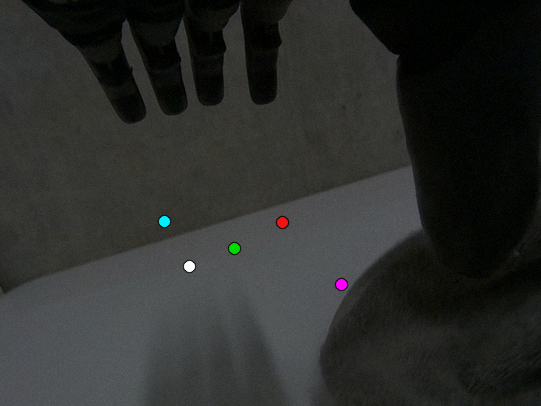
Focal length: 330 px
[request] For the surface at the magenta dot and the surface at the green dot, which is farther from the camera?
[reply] the surface at the green dot
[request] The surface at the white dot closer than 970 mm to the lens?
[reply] yes
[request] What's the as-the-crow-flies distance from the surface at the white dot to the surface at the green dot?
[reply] roughly 71 mm
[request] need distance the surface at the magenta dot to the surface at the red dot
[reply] roughly 214 mm
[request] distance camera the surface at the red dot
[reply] roughly 558 mm
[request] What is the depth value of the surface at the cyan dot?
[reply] roughly 605 mm
